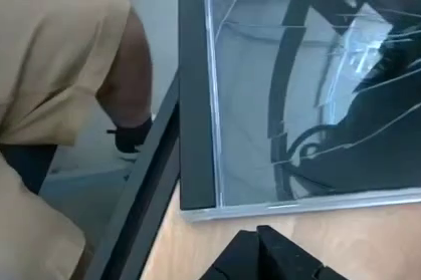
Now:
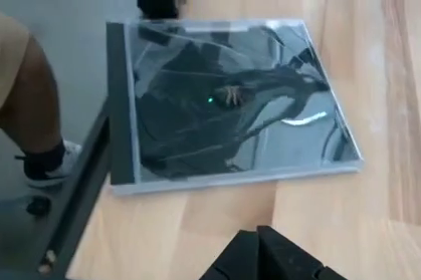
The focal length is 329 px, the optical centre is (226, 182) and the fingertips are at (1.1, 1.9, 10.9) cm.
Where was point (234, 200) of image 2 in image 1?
[373, 229]
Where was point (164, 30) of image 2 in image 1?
out of view
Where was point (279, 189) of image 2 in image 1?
out of view
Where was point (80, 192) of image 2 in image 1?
[144, 200]
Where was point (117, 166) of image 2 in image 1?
[188, 179]
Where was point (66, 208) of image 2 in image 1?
[127, 221]
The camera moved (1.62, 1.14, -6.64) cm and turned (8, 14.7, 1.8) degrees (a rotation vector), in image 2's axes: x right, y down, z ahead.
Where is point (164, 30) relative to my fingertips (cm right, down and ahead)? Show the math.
Match in image 1: out of view, so can't triangulate
Depth by eye ≈ 23.5 cm
Right of the camera = (x - centre x) · depth / focal length = (164 - 226) · 23.5 / 329 = -4.4 cm
Down from the camera = (y - centre y) · depth / focal length = (30 - 182) · 23.5 / 329 = -10.9 cm
Offset = (right, down, depth) - fingertips = (-4.4, -10.9, 23.5) - (1.1, 1.9, 10.9) = (-5.5, -12.8, 12.6) cm
Would closing now pinch that exact spot? no
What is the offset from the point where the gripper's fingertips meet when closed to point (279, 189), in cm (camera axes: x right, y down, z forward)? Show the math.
Match in image 1: out of view, so can't triangulate
Depth by eye ≈ 18.7 cm
Right of the camera = (x - centre x) · depth / focal length = (279 - 226) · 18.7 / 329 = 3.0 cm
Down from the camera = (y - centre y) · depth / focal length = (189 - 182) · 18.7 / 329 = 0.4 cm
Offset = (right, down, depth) - fingertips = (3.0, 0.4, 18.7) - (1.1, 1.9, 10.9) = (1.9, -1.5, 7.8) cm
Would closing now pinch that exact spot? no
